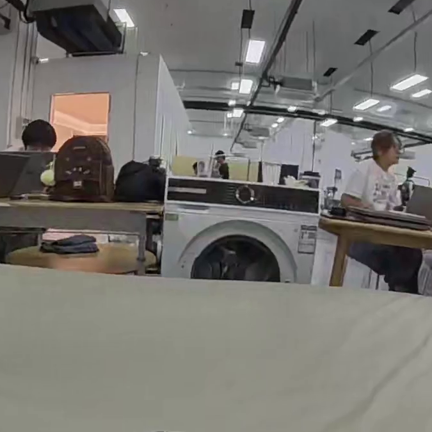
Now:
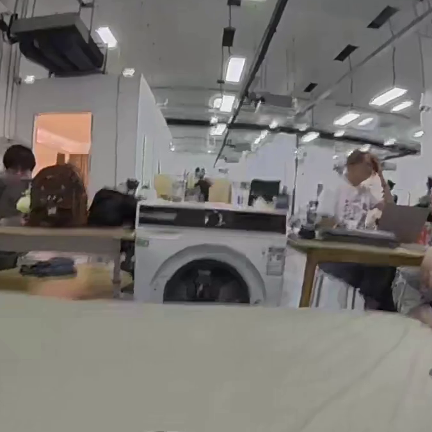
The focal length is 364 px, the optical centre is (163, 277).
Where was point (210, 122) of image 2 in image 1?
[228, 105]
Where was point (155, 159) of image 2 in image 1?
[173, 142]
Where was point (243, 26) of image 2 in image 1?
[263, 8]
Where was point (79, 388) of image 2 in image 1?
[121, 363]
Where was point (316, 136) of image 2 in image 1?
[334, 121]
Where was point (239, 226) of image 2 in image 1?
[270, 203]
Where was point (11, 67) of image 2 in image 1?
[28, 47]
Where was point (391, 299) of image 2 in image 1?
[416, 286]
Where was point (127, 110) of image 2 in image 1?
[146, 91]
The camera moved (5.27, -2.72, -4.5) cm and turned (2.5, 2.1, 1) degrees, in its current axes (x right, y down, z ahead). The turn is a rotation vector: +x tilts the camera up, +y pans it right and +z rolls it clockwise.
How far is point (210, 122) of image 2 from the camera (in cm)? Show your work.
Match in image 1: (228, 105)
Lens distortion: too large to triangulate
Depth ≈ 730.4 cm
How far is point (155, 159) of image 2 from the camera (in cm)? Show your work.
Match in image 1: (173, 142)
Lens distortion: too large to triangulate
Depth ≈ 710.5 cm
